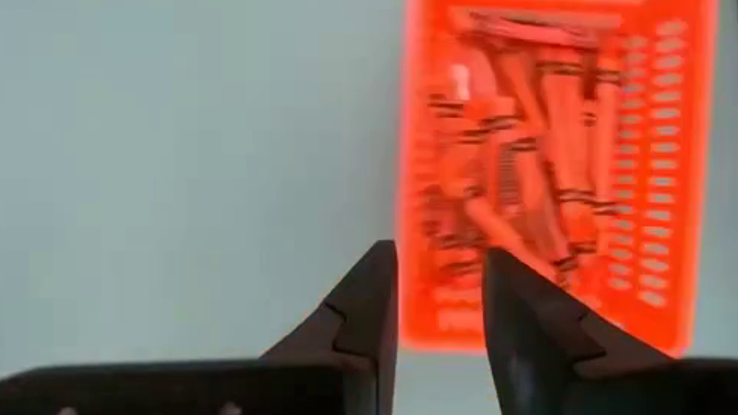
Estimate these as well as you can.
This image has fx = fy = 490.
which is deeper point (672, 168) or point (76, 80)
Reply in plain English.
Point (76, 80) is further away.

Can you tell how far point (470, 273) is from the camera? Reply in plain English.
22.8 cm from the camera.

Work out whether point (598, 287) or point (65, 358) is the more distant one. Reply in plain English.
Point (65, 358) is further.

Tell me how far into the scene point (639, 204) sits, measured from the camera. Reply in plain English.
Maybe 21.3 cm.

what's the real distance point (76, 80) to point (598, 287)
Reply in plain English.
The distance is about 27.6 cm.

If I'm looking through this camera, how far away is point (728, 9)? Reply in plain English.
About 22.3 cm from the camera.

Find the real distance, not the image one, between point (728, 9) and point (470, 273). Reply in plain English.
It's about 18.0 cm.

